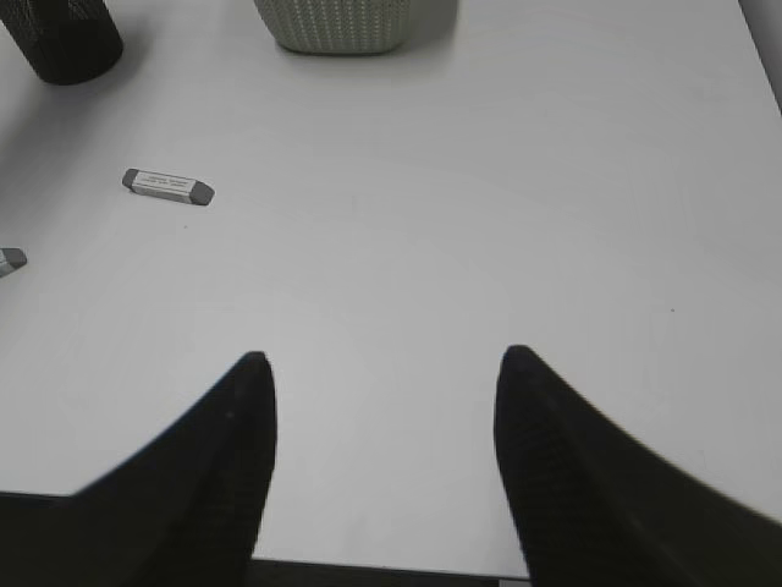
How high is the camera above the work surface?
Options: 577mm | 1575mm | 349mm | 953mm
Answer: 349mm
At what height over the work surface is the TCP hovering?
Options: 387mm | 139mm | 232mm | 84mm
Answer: 232mm
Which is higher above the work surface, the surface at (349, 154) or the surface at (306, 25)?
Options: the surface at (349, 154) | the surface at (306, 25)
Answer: the surface at (306, 25)
